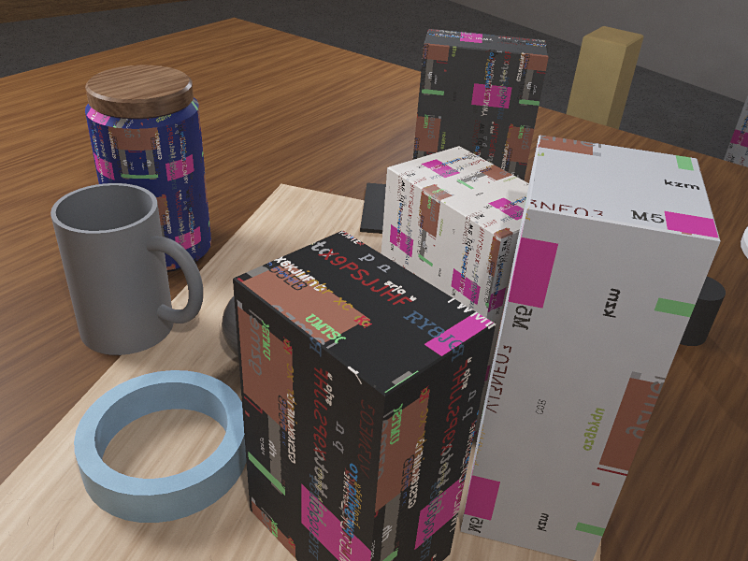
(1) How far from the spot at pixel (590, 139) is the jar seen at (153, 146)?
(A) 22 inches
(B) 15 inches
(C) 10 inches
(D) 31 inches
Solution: (A)
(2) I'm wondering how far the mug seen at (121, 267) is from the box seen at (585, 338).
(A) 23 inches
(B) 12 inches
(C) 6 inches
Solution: (B)
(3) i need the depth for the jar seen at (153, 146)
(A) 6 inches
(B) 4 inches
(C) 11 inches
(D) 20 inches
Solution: (D)
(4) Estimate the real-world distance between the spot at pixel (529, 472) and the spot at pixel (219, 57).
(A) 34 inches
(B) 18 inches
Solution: (A)
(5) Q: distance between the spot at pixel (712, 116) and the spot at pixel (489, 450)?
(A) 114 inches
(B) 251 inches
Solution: (A)
